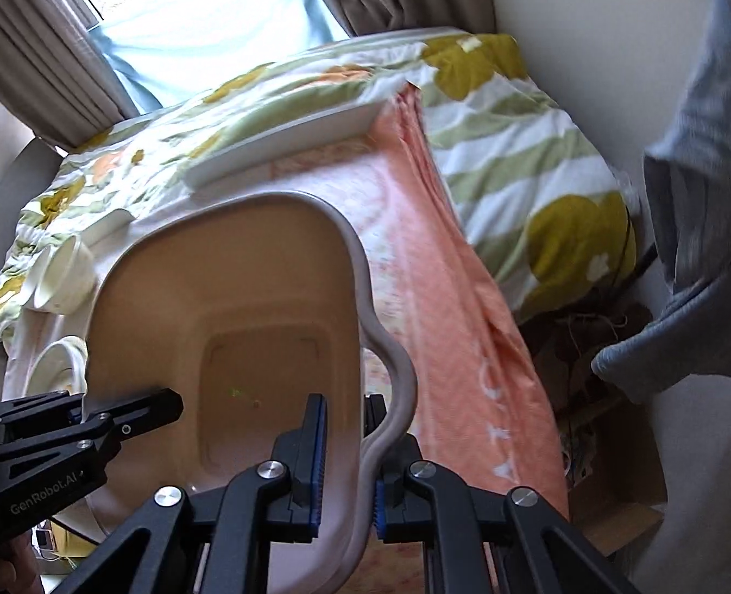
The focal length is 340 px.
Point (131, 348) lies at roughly 13.8 centimeters from the camera.
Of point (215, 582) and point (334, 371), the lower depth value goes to point (215, 582).
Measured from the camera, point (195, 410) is 15.6 centimeters away.
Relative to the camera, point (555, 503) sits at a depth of 12.3 centimeters.
